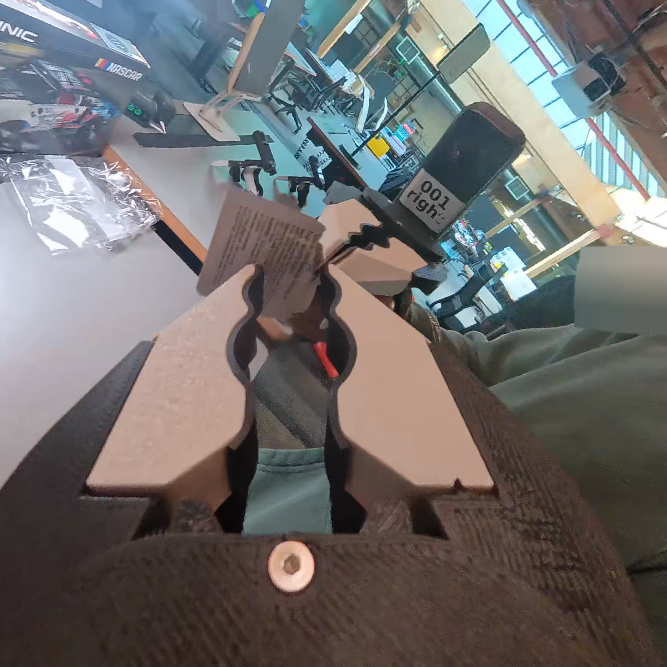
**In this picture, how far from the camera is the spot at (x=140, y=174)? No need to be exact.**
78 centimetres

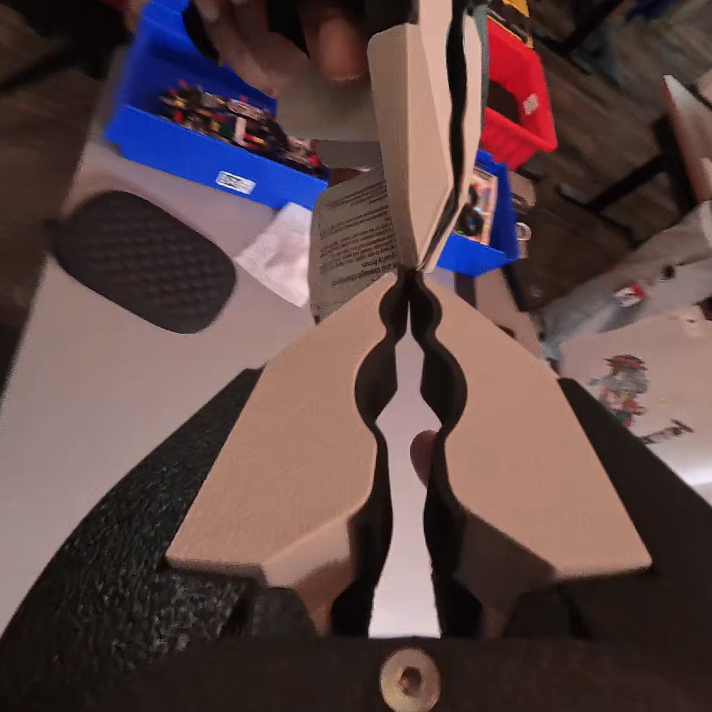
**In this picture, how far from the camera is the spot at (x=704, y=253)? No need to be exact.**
133 centimetres

